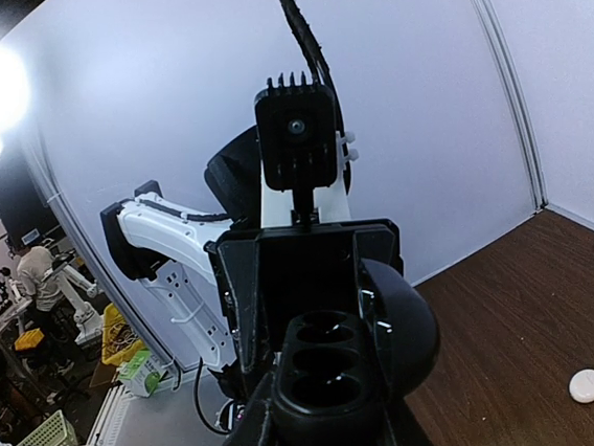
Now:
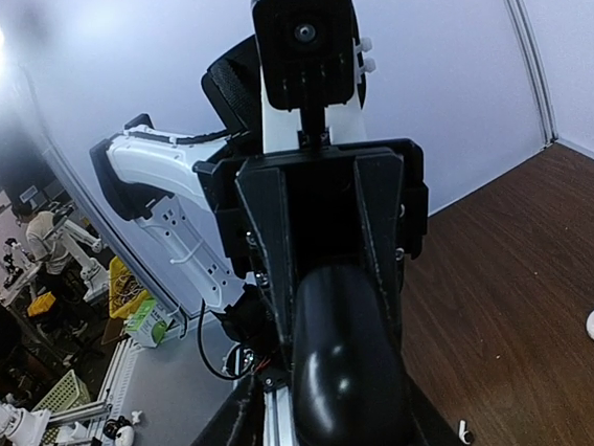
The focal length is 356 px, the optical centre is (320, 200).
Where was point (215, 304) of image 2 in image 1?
[213, 363]
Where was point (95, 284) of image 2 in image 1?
[88, 328]
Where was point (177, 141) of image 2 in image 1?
[188, 217]
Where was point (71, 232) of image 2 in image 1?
[68, 276]
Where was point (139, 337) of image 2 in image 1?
[132, 386]
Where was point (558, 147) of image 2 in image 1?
[548, 213]
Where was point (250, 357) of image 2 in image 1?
[243, 413]
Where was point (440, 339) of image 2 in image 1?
[429, 402]
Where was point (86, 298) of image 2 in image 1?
[77, 341]
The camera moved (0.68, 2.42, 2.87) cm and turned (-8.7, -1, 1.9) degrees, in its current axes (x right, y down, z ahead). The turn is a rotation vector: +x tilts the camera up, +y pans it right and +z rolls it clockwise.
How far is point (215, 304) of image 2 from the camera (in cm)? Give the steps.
Same point in image 1: (213, 363)
Lens distortion: too large to triangulate
Depth ≈ 51.7 cm
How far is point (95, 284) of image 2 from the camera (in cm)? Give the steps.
Same point in image 1: (88, 328)
Lens distortion: too large to triangulate
Depth ≈ 116.8 cm
